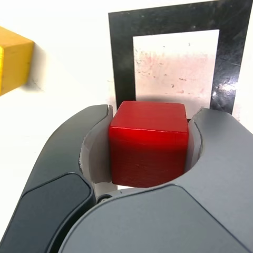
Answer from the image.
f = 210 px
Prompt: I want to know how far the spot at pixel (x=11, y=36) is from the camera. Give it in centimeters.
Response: Roughly 15.7 cm.

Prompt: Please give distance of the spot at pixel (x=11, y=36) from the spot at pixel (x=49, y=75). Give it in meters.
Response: Roughly 0.042 m.

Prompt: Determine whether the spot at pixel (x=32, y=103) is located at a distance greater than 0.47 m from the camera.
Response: No.

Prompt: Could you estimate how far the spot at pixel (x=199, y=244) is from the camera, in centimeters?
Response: Roughly 5.0 cm.

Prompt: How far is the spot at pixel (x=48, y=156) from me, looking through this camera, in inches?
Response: Roughly 3.2 in.

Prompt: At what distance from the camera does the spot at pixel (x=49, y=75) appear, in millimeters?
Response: Roughly 182 mm.

